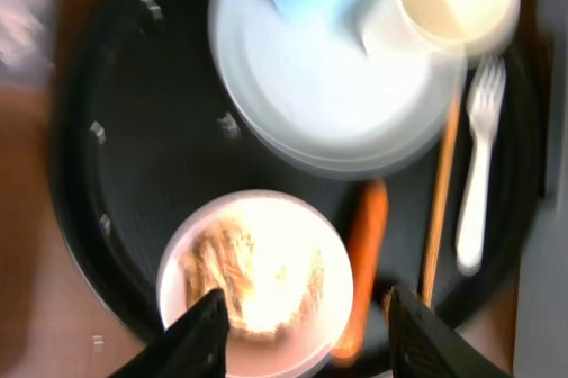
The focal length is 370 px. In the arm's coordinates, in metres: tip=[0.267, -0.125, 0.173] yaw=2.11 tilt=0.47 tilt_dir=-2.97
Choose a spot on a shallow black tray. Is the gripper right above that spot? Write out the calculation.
Shallow black tray: at (136, 172)
Where the gripper would land: (268, 225)
Gap right in the picture ≈ -0.091 m
Gap up in the picture ≈ 0.033 m
Picture right, in the arm's axes = (cos(yaw), sin(yaw)) = (cos(2.11), sin(2.11)) = (-0.513, 0.858)
Picture up, in the arm's axes = (-sin(yaw), cos(yaw)) = (-0.858, -0.513)
Move = gap right · picture right + gap up · picture up = -0.091 · (-0.513, 0.858) + 0.033 · (-0.858, -0.513) = (0.018, -0.095) m
Goal = tip + move = (0.267, -0.125) + (0.018, -0.095) = (0.285, -0.220) m
Distance to move = √(0.018² + (-0.095)²) = 0.097 m
Lined up (within 0.02 m)? 0.097 ≥ 0.02, so no
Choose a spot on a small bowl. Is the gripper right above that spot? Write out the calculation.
Small bowl: at (267, 209)
Where the gripper would land: (268, 225)
Gap right in the picture ≈ -0.002 m
Gap up in the picture ≈ 0.010 m
Picture right, in the arm's axes = (cos(yaw), sin(yaw)) = (cos(2.11), sin(2.11)) = (-0.513, 0.858)
Picture up, in the arm's axes = (-sin(yaw), cos(yaw)) = (-0.858, -0.513)
Move = gap right · picture right + gap up · picture up = -0.002 · (-0.513, 0.858) + 0.010 · (-0.858, -0.513) = (-0.008, -0.007) m
Goal = tip + move = (0.267, -0.125) + (-0.008, -0.007) = (0.259, -0.132) m
Distance to move = √((-0.008)² + (-0.007)²) = 0.011 m
Lined up (within 0.02 m)? 0.011 < 0.02, so yes
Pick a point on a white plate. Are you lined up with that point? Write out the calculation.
White plate: at (346, 108)
Where the gripper would land: (268, 225)
Gap right in the picture ≈ 0.061 m
Gap up in the picture ≈ 0.084 m
Picture right, in the arm's axes = (cos(yaw), sin(yaw)) = (cos(2.11), sin(2.11)) = (-0.513, 0.858)
Picture up, in the arm's axes = (-sin(yaw), cos(yaw)) = (-0.858, -0.513)
Move = gap right · picture right + gap up · picture up = 0.061 · (-0.513, 0.858) + 0.084 · (-0.858, -0.513) = (-0.103, 0.009) m
Goal = tip + move = (0.267, -0.125) + (-0.103, 0.009) = (0.164, -0.116) m
Distance to move = √((-0.103)² + 0.009²) = 0.103 m
Lined up (within 0.02 m)? 0.103 ≥ 0.02, so no
